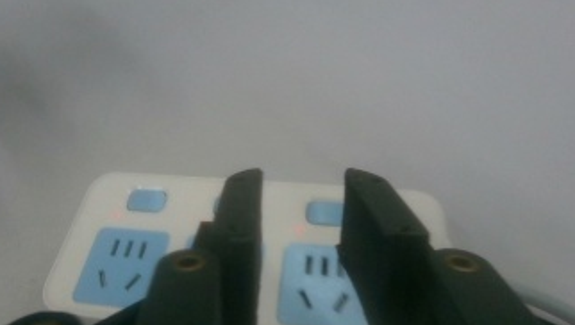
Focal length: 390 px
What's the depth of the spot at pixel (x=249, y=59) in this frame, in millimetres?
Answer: Its depth is about 284 millimetres.
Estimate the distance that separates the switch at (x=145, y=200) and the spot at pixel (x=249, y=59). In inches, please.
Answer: That's roughly 5.7 inches.
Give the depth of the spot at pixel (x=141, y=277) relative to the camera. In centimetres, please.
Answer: Depth: 15.6 centimetres.
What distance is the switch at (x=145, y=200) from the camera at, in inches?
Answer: Looks like 7.1 inches.
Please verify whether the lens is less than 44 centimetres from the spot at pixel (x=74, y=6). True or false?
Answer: True.
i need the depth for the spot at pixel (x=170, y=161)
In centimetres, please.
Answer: Its depth is about 23.1 centimetres.
